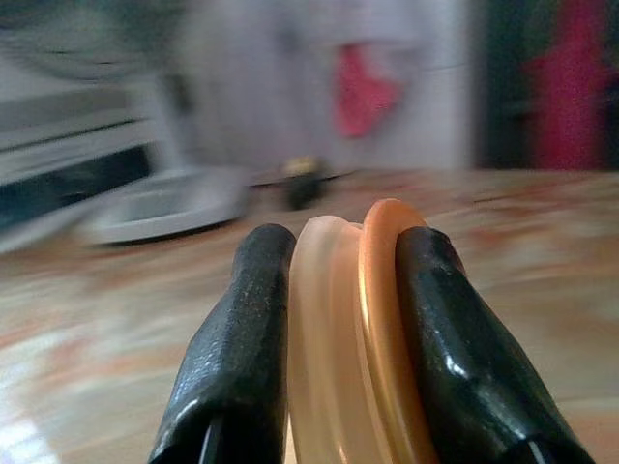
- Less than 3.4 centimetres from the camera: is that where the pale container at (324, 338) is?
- no
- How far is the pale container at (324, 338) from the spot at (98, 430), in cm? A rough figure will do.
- 25 centimetres
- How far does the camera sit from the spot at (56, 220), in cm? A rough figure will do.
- 77 centimetres
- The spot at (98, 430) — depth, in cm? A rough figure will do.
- 25 centimetres
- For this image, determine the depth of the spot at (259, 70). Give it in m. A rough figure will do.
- 0.82 metres
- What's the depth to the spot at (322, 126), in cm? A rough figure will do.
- 85 centimetres
